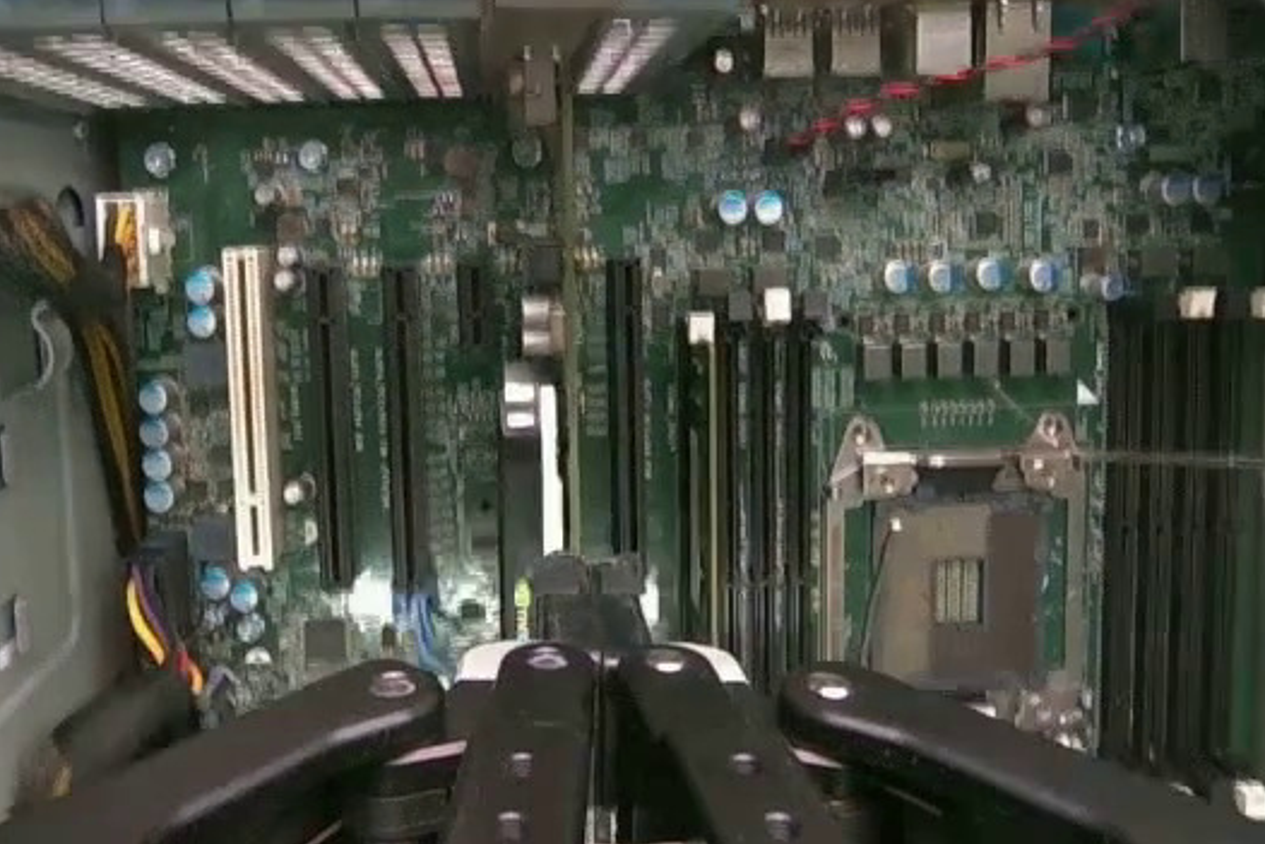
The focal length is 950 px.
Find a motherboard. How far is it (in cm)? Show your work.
Position in the image: (761, 345)
Opposite edges: (143, 410), (1112, 374)
Size in the image = sqrt((1112 - 143)**2 + (410 - 374)**2) = 970 px
True size ~ 27.2 cm
Distance = focal length * true size / size in the image = 950 * 27.2 / 970 = 26.6 cm
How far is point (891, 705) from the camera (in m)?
0.097
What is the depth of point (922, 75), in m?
0.236
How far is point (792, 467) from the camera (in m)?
0.265
